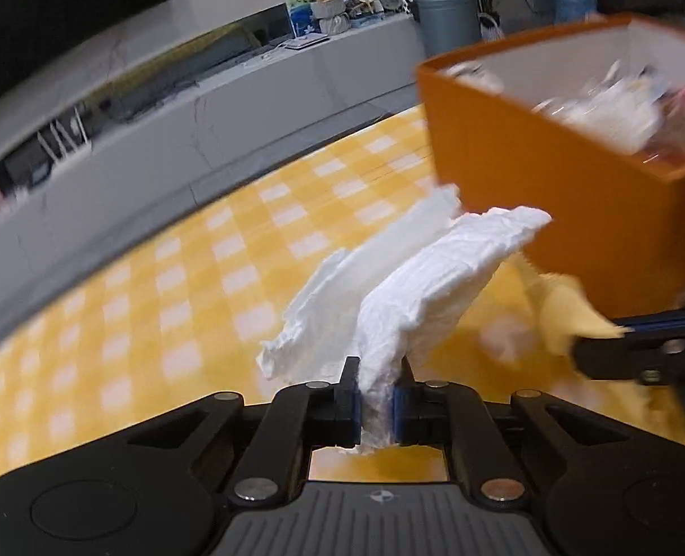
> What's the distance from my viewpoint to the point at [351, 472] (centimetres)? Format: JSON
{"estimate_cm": 20.6}
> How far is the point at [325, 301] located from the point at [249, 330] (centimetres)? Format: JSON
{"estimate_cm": 14.3}
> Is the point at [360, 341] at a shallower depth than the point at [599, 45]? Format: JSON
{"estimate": true}
